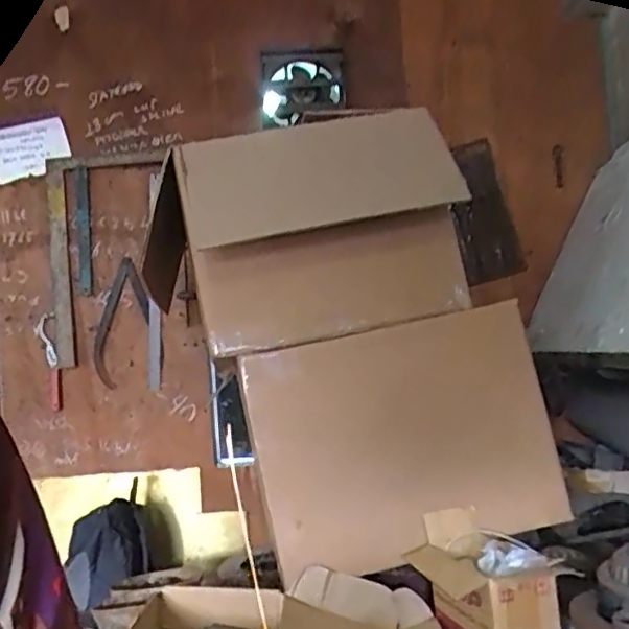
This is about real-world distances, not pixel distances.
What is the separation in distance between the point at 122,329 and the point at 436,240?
985 millimetres

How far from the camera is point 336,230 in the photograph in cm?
121.9

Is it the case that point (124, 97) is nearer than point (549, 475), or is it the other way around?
point (549, 475)

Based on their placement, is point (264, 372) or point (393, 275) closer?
point (264, 372)

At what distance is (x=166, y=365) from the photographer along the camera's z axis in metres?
1.814

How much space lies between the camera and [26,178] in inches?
68.96

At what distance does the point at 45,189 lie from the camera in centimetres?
174.7

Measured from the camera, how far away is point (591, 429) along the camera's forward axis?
5.635 feet

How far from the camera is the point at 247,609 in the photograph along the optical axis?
1062 millimetres

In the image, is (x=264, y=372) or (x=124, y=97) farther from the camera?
(x=124, y=97)

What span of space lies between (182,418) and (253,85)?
955 mm

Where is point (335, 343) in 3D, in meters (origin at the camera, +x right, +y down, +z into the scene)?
(0.039, 0.052, 1.169)

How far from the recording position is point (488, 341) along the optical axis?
1.244m

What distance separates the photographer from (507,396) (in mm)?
1273

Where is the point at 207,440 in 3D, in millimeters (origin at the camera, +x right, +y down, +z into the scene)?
(-301, 353, 1808)

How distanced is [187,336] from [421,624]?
1004mm

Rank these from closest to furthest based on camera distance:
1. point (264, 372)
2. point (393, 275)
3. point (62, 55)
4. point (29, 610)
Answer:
point (29, 610) → point (264, 372) → point (393, 275) → point (62, 55)

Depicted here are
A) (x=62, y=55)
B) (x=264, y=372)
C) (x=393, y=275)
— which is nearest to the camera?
(x=264, y=372)

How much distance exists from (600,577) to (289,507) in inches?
19.06

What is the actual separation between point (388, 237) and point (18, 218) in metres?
1.095

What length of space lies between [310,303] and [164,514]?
0.901 m

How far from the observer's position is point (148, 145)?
1.741m

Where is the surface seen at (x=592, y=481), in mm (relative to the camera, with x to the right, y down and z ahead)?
(669, 400, 1547)
